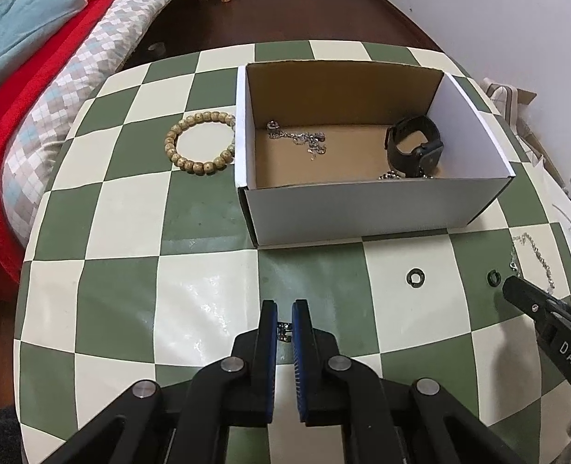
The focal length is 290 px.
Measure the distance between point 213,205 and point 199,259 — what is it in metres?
0.046

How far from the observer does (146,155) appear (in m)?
0.242

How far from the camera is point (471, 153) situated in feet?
0.601

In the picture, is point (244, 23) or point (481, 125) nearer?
point (481, 125)

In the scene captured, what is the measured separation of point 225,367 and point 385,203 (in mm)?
130

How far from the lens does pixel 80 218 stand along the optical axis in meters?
0.213

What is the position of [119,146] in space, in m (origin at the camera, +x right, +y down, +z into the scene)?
(-0.172, -0.090, 0.251)

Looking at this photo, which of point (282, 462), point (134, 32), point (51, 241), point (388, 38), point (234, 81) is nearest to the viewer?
point (282, 462)

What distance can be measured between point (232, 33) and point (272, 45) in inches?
46.43

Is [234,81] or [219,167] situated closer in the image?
[219,167]

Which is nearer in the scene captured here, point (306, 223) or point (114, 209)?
point (306, 223)

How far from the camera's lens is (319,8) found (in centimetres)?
134.2

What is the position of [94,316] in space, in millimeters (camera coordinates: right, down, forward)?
(-146, 65, 176)

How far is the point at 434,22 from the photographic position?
0.983m

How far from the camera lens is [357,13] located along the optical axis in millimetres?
1329

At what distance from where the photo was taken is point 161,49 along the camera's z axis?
111.4 centimetres

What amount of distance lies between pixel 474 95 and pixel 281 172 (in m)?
0.297

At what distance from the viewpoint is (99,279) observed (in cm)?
18.9

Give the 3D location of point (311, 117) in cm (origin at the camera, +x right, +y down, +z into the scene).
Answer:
(2.3, -10.2, 24.0)

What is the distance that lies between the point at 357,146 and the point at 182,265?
0.577 ft

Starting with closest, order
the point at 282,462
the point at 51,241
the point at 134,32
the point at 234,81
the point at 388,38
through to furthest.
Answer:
1. the point at 282,462
2. the point at 51,241
3. the point at 234,81
4. the point at 134,32
5. the point at 388,38

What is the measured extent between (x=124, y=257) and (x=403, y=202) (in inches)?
8.03

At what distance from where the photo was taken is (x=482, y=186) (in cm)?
15.0
